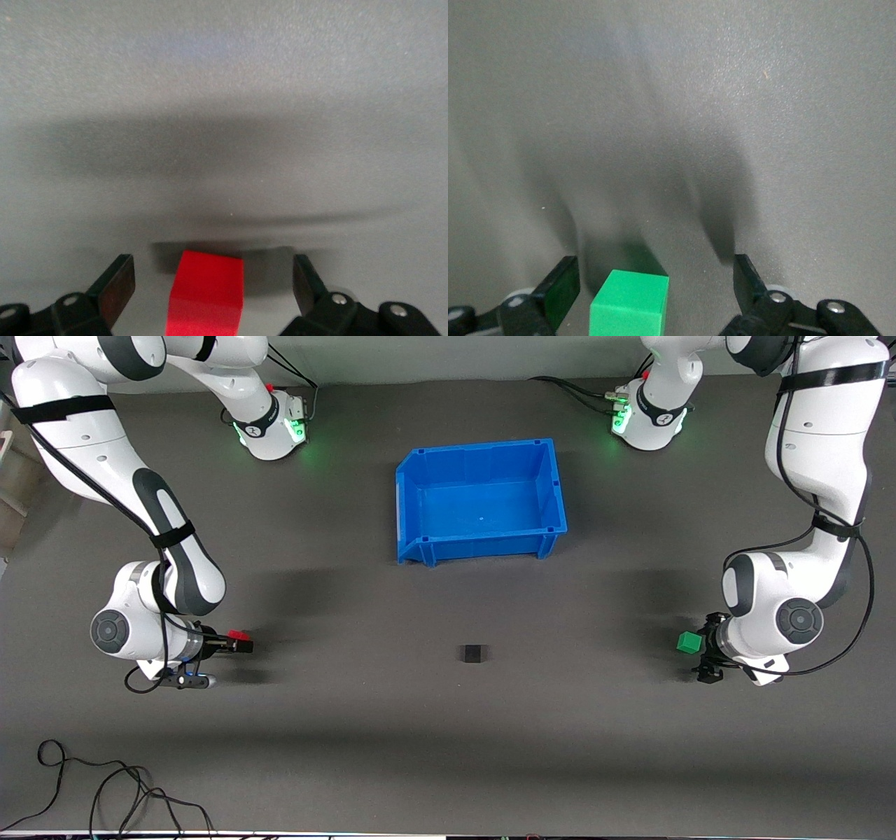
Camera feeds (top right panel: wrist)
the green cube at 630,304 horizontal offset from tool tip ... left by 1.1 centimeters
